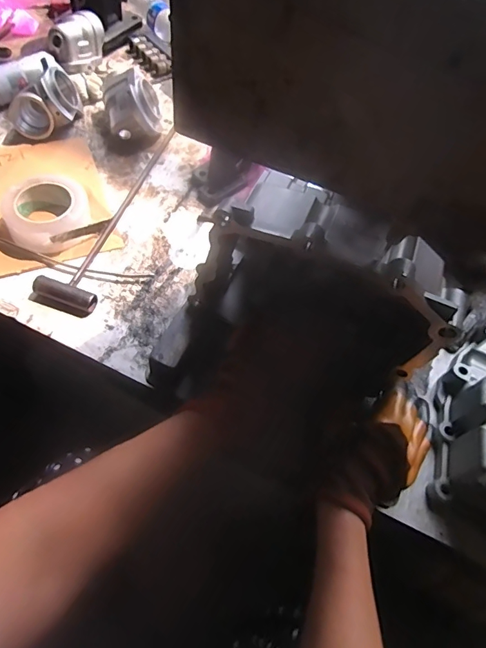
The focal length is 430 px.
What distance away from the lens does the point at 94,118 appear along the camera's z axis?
0.776 metres

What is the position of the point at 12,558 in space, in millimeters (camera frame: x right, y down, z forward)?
(-145, 146, 263)

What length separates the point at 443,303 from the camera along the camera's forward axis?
0.370 meters

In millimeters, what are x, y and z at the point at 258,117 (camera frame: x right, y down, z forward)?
(7, -110, 229)

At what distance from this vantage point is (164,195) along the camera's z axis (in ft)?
2.285

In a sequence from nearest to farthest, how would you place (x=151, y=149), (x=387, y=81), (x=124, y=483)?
(x=387, y=81) → (x=124, y=483) → (x=151, y=149)

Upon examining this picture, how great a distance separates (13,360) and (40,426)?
15.1cm

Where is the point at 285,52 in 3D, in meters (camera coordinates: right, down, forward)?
(0.018, -0.123, 0.194)

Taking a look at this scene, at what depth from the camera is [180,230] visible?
25.82 inches

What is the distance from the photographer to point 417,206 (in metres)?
0.239

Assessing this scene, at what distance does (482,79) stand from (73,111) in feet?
2.407

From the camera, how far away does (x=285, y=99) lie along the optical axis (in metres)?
0.212

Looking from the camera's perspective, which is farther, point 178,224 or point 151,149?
point 151,149

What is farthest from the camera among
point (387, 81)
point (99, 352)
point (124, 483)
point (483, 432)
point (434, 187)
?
point (99, 352)

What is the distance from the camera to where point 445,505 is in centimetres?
49.4

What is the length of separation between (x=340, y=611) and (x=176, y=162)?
26.08 inches

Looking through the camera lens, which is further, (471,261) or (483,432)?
(471,261)

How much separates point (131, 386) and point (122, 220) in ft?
1.575

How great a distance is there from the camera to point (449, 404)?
55.4cm

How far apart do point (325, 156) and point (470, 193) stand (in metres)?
0.071

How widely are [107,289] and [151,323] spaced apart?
0.084 m

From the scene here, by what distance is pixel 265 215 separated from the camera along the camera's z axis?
1.271 feet

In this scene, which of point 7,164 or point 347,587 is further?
point 7,164
